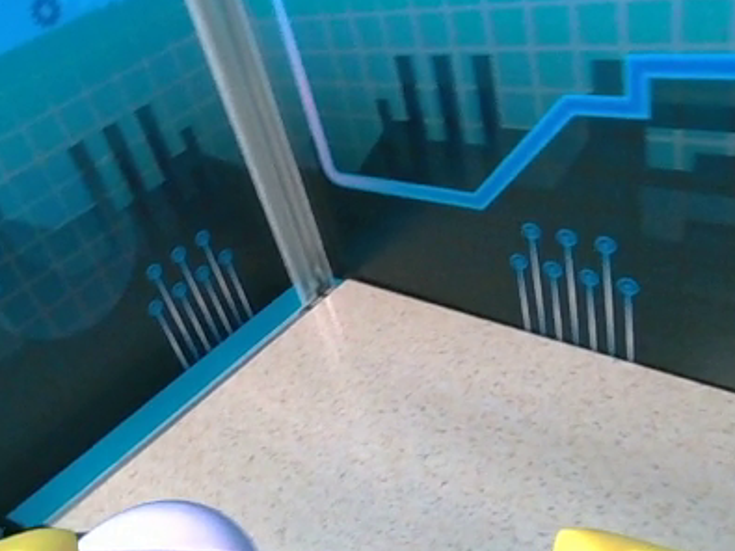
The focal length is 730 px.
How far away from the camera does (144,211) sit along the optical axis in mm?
794

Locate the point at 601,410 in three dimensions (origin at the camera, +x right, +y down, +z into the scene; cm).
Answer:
(20.7, 12.0, 66.3)

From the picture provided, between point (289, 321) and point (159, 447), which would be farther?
point (289, 321)

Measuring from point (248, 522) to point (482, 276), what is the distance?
1.134 ft

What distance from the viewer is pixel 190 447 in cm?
75.0

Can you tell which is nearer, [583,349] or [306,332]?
[583,349]

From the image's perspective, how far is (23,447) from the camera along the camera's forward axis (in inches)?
29.36

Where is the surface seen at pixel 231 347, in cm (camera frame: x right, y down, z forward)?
(-17.0, 9.0, 90.0)

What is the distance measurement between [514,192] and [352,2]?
0.766 feet

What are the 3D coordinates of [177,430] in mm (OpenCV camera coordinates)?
(-208, 170, 778)

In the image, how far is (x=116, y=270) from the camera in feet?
2.58

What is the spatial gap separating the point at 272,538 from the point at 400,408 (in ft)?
0.59

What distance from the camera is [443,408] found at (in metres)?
0.71

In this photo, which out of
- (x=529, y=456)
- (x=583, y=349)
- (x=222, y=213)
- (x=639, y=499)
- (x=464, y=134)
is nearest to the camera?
(x=639, y=499)

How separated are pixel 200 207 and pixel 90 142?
0.16 m

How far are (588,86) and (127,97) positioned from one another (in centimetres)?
45.7

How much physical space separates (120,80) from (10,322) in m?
0.27

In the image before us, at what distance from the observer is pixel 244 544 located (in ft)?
0.51

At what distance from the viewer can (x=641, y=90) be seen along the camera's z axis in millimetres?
556

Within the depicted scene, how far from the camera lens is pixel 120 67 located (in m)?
0.74

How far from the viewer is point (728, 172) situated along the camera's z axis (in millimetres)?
547

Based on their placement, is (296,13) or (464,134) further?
(296,13)

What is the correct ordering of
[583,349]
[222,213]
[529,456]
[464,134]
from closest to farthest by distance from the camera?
[529,456] < [464,134] < [583,349] < [222,213]
